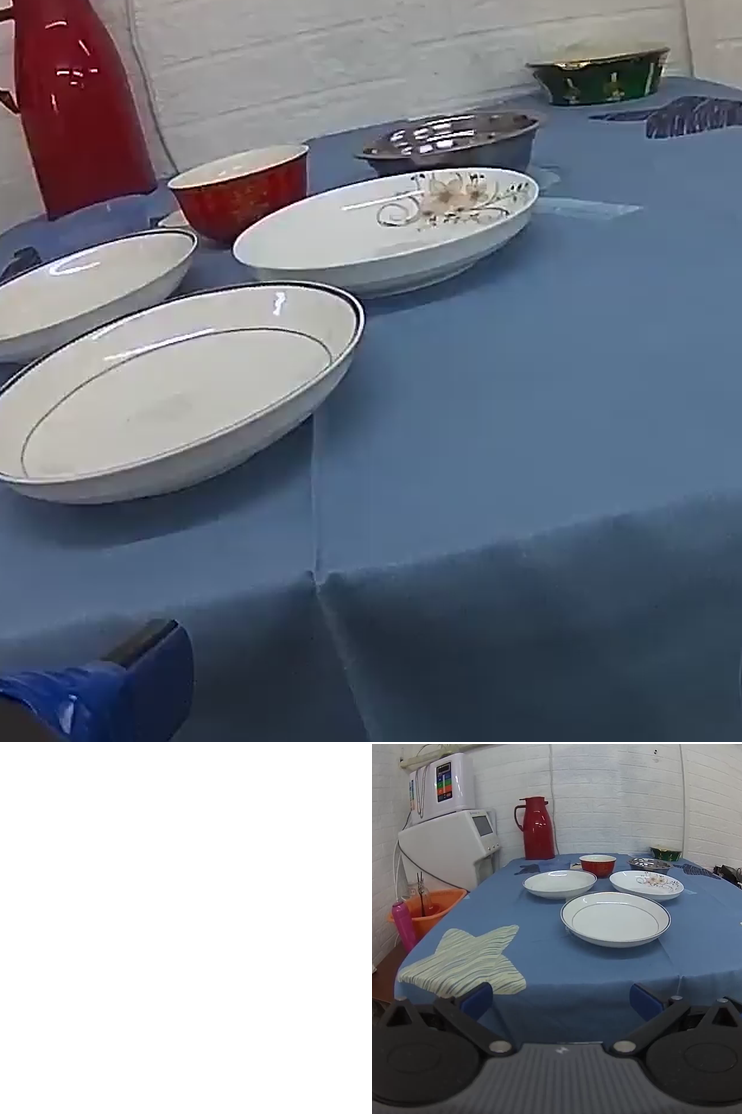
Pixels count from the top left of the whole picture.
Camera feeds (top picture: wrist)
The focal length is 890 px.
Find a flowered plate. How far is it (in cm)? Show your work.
Position in the image: (387, 227)
Edge pixels: (248, 267), (536, 205)
Size in pixels = √((536 - 248)² + (267 - 205)²) = 295 px
Actual size ≈ 17.2 cm
Depth = focal length × actual size / size in pixels = 890 × 17.2 / 295 = 51.9 cm
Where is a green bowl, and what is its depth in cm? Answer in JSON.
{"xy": [598, 73], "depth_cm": 90.3}
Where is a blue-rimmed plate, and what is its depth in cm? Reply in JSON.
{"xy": [168, 390], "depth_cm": 38.9}
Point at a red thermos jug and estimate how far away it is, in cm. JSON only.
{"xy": [62, 85], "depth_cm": 86.1}
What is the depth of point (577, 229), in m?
0.52
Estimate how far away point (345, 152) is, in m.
0.91
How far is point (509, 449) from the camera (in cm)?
30.9
